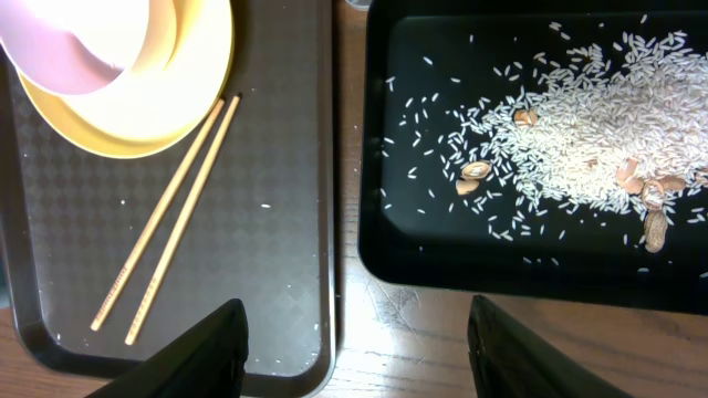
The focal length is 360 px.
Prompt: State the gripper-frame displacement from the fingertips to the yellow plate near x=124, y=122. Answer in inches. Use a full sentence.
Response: To touch the yellow plate, the robot must shift its gripper 7.2 in to the left, 0.3 in up and 8.4 in forward.

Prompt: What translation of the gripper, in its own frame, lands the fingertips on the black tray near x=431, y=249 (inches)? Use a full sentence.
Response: The TCP reaches the black tray near x=431, y=249 after a tool-frame translation of 2.3 in to the right, 2.9 in down and 6.0 in forward.

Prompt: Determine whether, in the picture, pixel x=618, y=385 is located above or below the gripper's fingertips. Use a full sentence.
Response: Pixel x=618, y=385 appears below the gripper's fingertips in the picture.

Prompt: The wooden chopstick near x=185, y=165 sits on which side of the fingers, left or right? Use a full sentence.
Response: Relative to the end effector, the wooden chopstick near x=185, y=165 falls on the left.

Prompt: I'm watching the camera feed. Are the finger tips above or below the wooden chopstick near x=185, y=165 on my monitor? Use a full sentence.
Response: In the image, the finger tips are below the wooden chopstick near x=185, y=165.

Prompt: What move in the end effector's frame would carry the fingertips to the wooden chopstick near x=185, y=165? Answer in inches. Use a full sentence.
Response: Measured from the fingertips in the tool frame, the wooden chopstick near x=185, y=165 lies 5.3 in to the left, 1.0 in down and 7.8 in forward.

